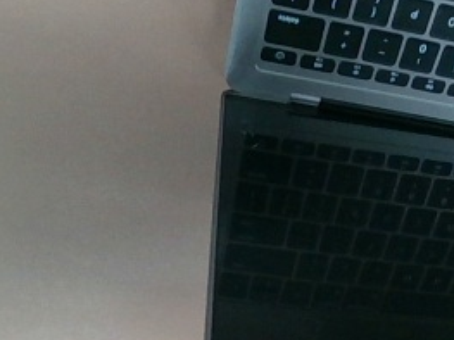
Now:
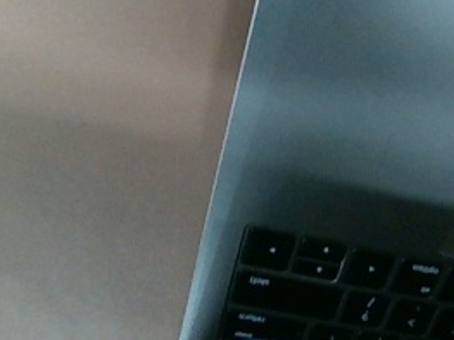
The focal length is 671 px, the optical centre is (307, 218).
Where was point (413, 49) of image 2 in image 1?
out of view
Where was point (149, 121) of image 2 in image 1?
out of view
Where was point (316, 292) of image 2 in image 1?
out of view
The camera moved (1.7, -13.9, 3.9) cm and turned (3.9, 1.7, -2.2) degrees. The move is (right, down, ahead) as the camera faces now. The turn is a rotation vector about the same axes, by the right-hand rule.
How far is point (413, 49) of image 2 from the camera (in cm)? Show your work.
Match in image 1: out of view, so can't triangulate
Estimated depth ~ 20.5 cm
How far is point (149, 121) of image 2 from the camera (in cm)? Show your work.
Match in image 1: out of view, so can't triangulate
Estimated depth ~ 21.5 cm
